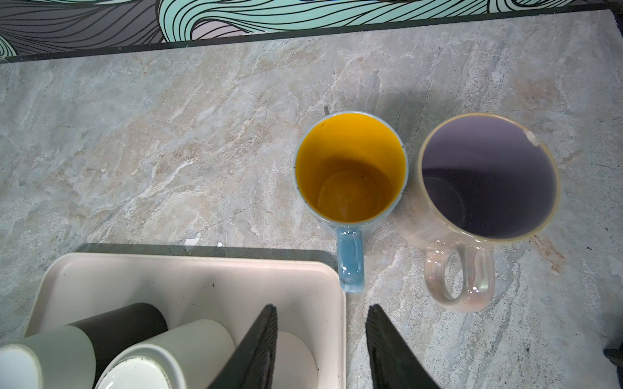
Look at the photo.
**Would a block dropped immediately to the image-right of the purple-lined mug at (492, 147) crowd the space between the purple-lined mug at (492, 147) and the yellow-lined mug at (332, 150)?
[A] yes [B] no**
B

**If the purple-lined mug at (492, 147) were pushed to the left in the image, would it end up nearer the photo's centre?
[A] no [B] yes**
B

